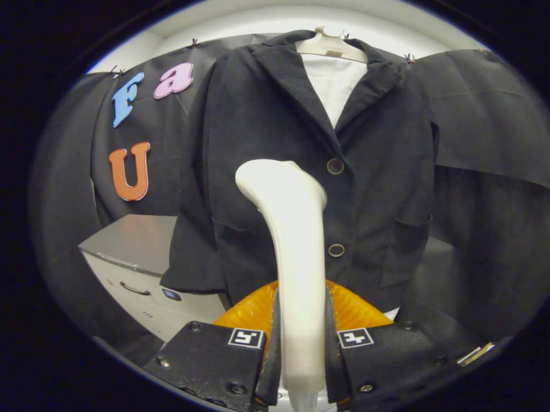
What's the range from the camera to the spot at pixel x=228, y=316, in cm? A rough figure will do. Number only. -> 8
What's the range from the camera to the spot at pixel x=169, y=292, in cm? A rough figure will do. Number only. -> 28
What's the range from the camera to the spot at pixel x=238, y=266, in cm? A rough figure will do. Number only. -> 23
What's the range from the camera to the spot at pixel x=231, y=301, in cm? A rough figure will do. Number only. -> 24
What's the range from the camera to the spot at pixel x=173, y=311, in cm? A rough figure will do. Number only. -> 31
What's the range from the camera to the spot at pixel x=181, y=233, in cm? A rough figure will do. Number only. -> 29
